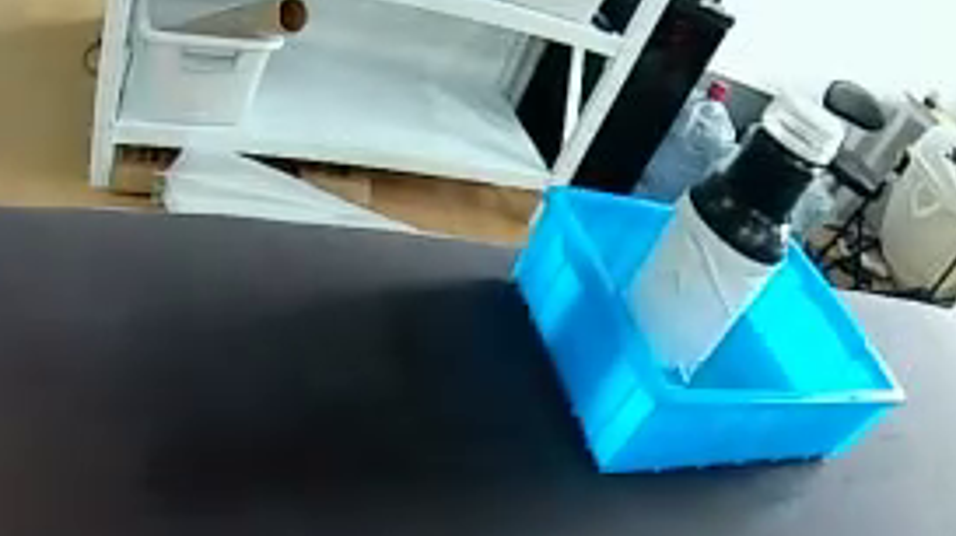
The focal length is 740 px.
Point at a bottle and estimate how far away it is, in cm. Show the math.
Pixel: (726, 239)
Edges: (687, 196), (778, 262)
Span in the image = √((778 - 687)² + (262 - 196)²) = 112 px
True span ≈ 5.9 cm
Distance = focal length · true span / span in the image = 740 · 5.9 / 112 = 39.0 cm
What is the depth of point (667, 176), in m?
2.121
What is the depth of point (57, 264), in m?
0.336
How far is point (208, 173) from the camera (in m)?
1.418
